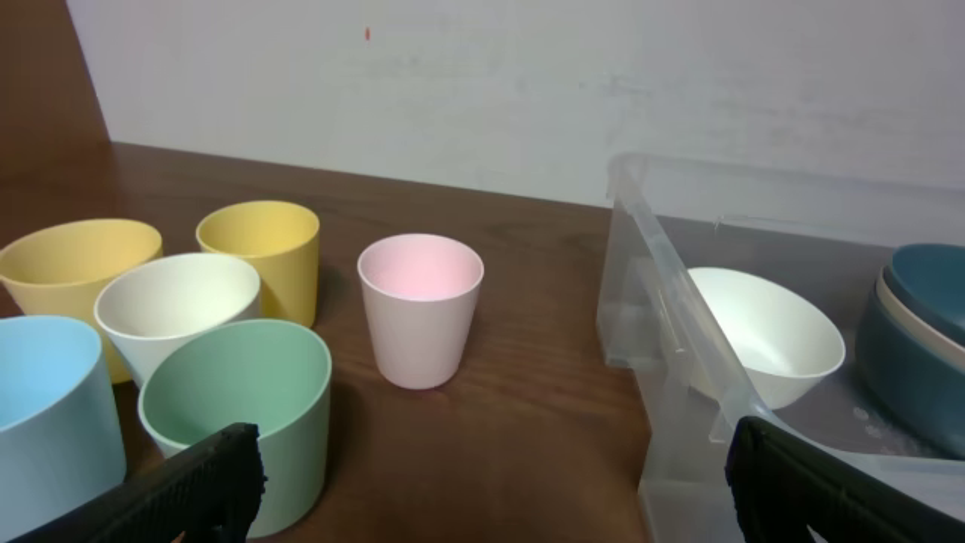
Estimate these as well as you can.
Operator: how far till the fingertips are even with the green cup seen at [246, 374]
(Unit: cm) Digits only.
Robot: 13.3
Operator: Does the yellow cup seen at [62, 263] lie left or right of the jaws?
Robot: left
Operator: The pink cup seen at [419, 269]: nearer than 10 centimetres to the end effector's fingertips? True or false?
Robot: false
Operator: Camera view: the blue bowl seen at [926, 270] left or right of the gripper?
Robot: right
Operator: Left or right: where is the white cup seen at [189, 293] relative to the jaws?
Robot: left
Operator: Looking at the image, how far left or right of the fingertips is the green cup seen at [246, 374] in cm? Digits only. Positive means right.
Robot: -12.4
Operator: How far forward, along the gripper's axis, is the white cup seen at [189, 293] from the tips of the jaws in cm? Digits only.
Robot: 18.5
